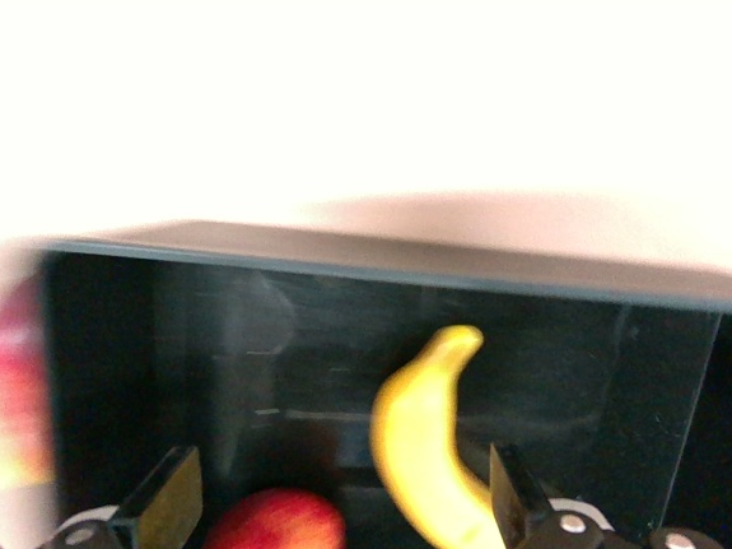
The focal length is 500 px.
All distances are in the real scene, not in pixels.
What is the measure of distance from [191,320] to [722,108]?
0.286 meters

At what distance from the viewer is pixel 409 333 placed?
26.3 centimetres

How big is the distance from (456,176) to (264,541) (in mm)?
208

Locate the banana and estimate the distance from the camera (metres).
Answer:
(427, 455), 0.258 metres

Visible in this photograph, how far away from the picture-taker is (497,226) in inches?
9.71

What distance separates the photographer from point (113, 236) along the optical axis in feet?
0.827

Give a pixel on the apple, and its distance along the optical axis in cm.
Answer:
(274,531), 25.7 cm

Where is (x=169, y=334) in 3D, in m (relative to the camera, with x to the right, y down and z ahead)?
(-0.105, 0.032, 0.266)

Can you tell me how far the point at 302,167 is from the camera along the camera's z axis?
0.241 m

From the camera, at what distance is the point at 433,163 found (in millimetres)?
239

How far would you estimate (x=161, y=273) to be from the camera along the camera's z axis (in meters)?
0.257

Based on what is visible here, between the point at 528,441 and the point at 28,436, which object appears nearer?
the point at 28,436

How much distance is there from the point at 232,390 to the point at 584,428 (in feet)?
0.654

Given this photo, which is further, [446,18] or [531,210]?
[531,210]

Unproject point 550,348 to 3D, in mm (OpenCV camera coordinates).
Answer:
(100, 40, 264)

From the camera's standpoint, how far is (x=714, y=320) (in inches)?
10.11

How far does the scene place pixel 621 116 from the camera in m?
0.232

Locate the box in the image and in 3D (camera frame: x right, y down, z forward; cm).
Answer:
(350,302), at (-0.8, 1.5, 25.9)

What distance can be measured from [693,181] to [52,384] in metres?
0.304

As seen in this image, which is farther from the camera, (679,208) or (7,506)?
(7,506)
